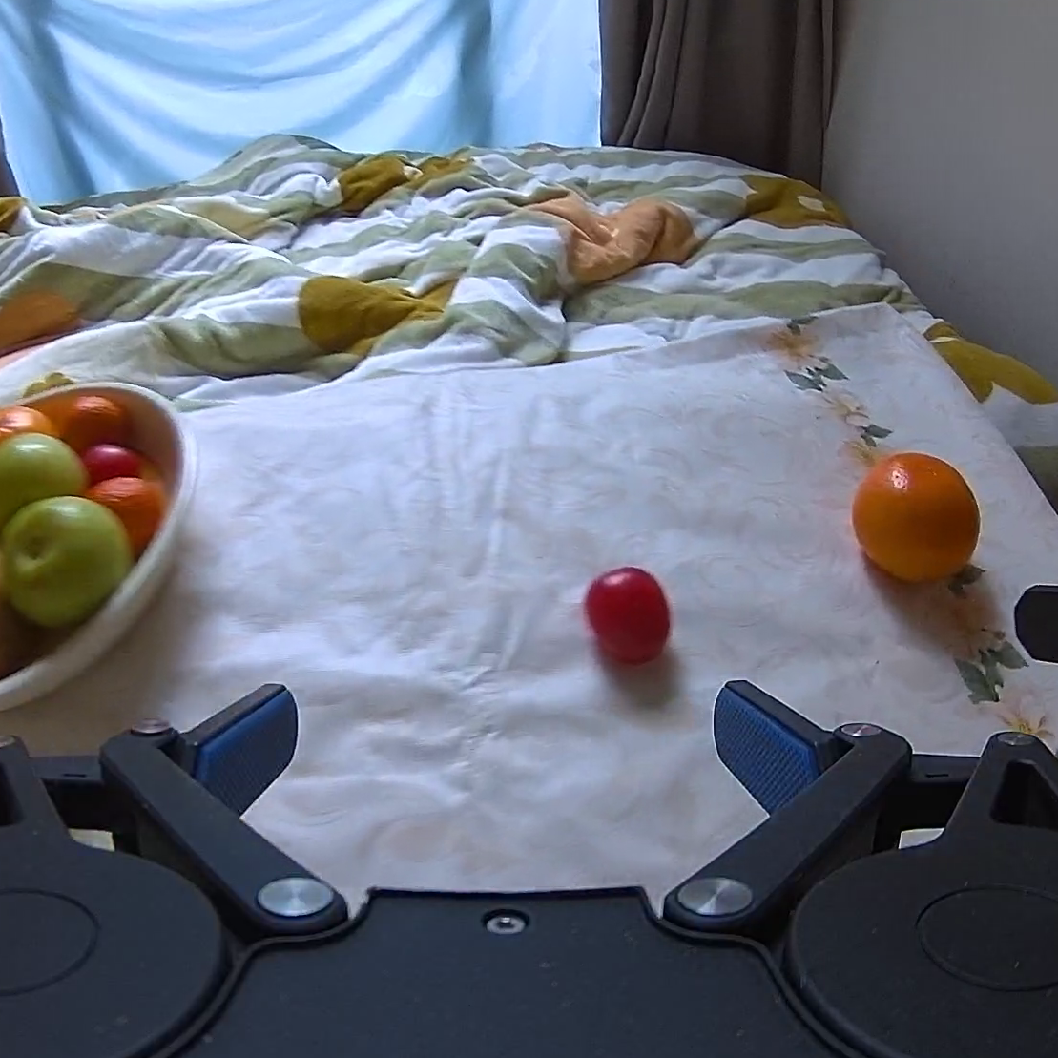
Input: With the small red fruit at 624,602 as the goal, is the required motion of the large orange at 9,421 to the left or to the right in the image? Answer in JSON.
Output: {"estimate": "right"}
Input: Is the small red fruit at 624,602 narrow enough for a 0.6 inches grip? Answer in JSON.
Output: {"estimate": false}
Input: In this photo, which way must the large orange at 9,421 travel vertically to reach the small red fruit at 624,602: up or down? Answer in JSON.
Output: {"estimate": "down"}
